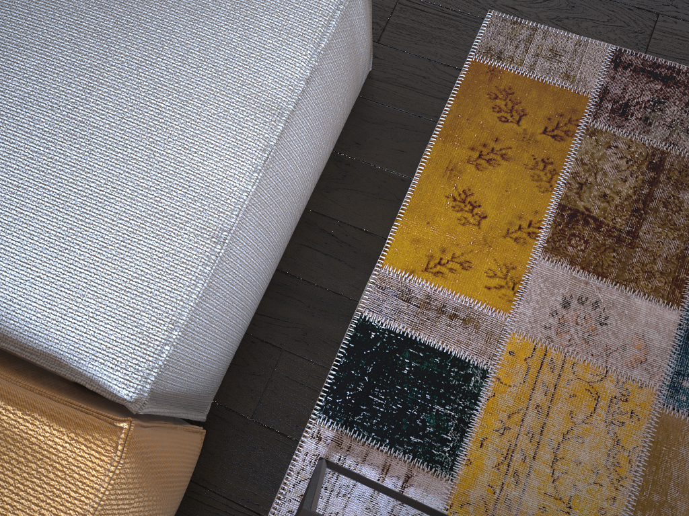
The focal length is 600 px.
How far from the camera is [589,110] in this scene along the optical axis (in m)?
1.32

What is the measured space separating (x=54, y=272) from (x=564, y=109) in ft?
3.53

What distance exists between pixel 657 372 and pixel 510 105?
25.1 inches

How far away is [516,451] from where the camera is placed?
1.12m

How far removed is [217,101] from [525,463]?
0.85 metres

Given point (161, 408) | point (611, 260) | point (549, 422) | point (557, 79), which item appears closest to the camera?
point (161, 408)

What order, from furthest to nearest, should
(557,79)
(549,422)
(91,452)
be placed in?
1. (557,79)
2. (549,422)
3. (91,452)

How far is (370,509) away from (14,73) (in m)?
0.98

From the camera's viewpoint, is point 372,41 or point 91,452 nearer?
point 91,452

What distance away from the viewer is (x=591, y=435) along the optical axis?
1116mm

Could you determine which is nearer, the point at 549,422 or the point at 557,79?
the point at 549,422

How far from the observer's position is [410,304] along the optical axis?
1.22 m

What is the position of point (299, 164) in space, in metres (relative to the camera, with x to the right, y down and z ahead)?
(-0.08, -0.18, 1.08)

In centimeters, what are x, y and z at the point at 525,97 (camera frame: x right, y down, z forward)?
(41, -37, 134)

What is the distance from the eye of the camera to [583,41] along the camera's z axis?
54.0 inches

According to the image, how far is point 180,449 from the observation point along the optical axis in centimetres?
103

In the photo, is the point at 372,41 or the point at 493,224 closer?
the point at 493,224

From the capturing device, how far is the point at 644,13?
139 centimetres

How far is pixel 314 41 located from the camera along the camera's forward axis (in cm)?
102

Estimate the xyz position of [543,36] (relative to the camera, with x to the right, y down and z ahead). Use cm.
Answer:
(46, -52, 138)

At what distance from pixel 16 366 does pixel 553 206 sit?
1.04 meters

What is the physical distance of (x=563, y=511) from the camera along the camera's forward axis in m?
1.08

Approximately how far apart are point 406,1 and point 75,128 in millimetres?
877
